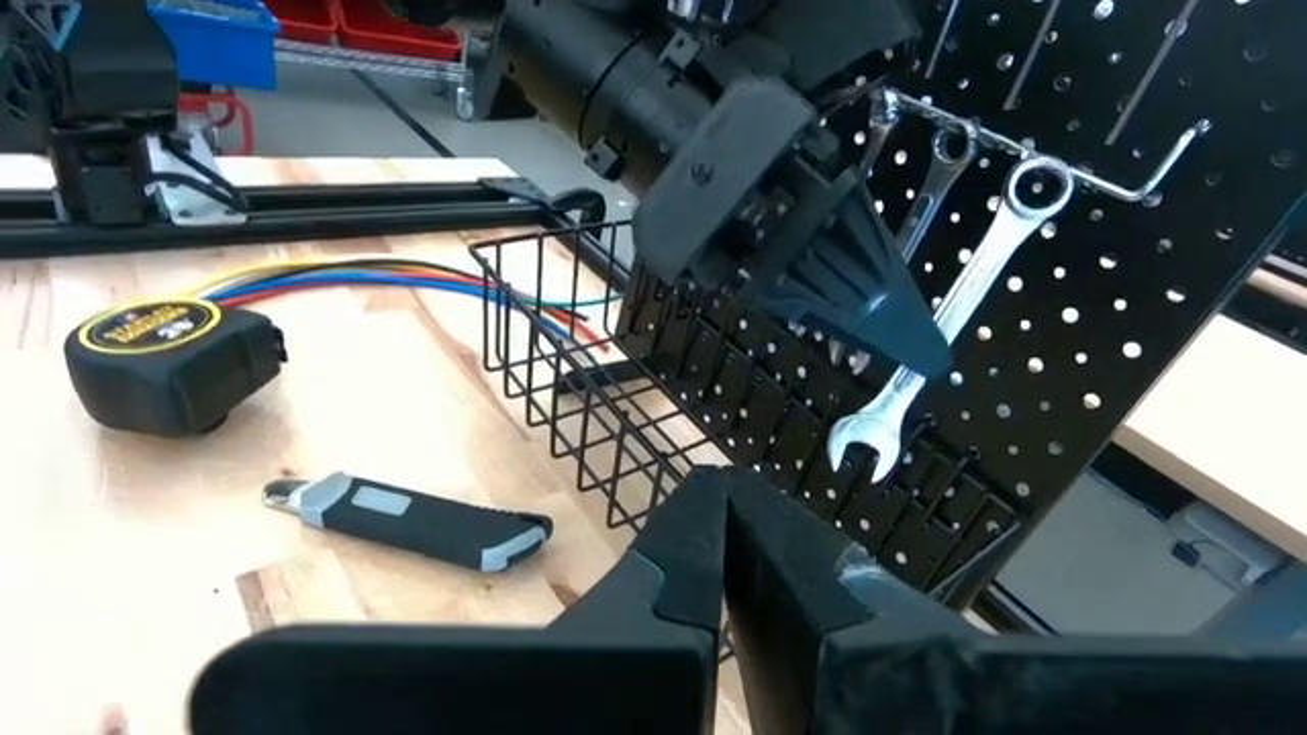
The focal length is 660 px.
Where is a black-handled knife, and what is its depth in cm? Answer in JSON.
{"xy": [482, 540], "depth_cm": 33.9}
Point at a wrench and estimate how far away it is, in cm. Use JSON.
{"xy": [868, 427], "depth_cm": 26.0}
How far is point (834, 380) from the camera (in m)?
0.365
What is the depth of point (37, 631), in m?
0.272
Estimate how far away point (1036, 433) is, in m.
0.285
